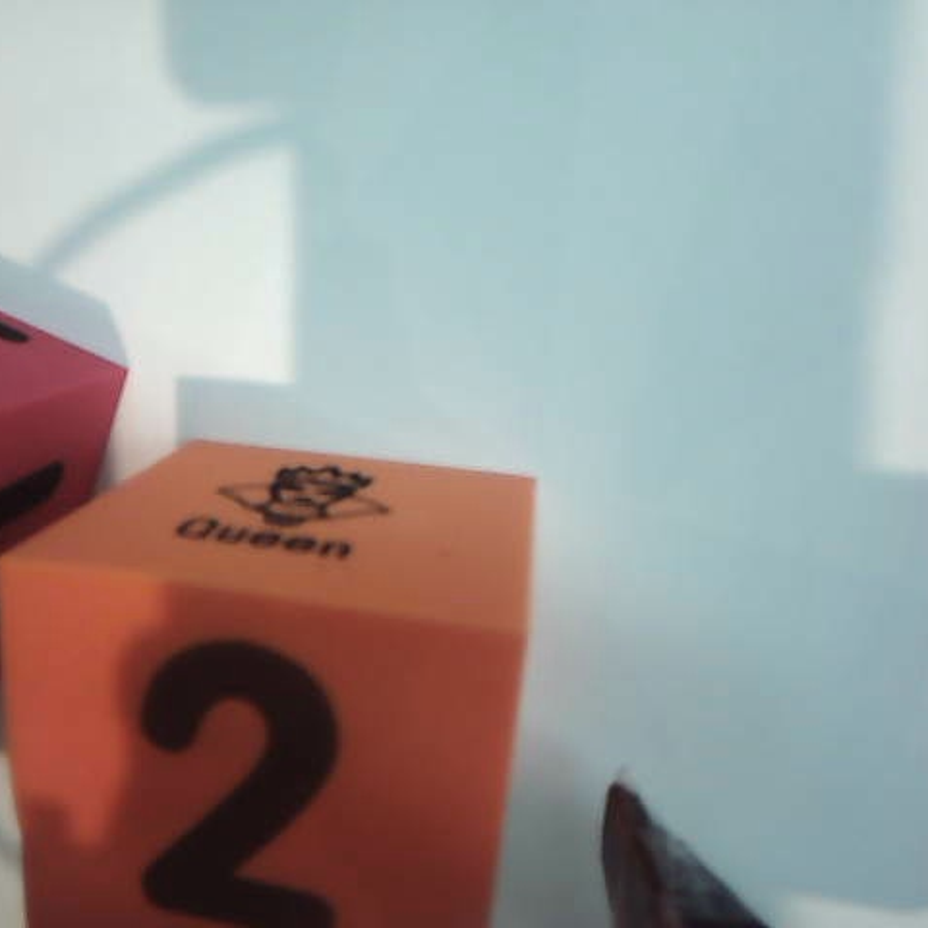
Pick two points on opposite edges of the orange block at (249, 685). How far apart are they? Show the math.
Physical size ≈ 5.2 cm
Edge pixels: (6, 685), (519, 685)
Size in the image = 519 - 6 = 513 px
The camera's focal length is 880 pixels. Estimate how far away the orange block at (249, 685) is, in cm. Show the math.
Distance from the camera = focal length · physical size / size in the image = 880 · 5.2 / 513 = 8.9 cm
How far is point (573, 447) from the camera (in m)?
0.124
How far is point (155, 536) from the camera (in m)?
0.095
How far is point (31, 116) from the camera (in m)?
0.129
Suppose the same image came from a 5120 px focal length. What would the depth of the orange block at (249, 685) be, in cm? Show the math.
Distance from the camera = focal length · physical size / size in the image = 5120 · 5.2 / 513 = 51.9 cm
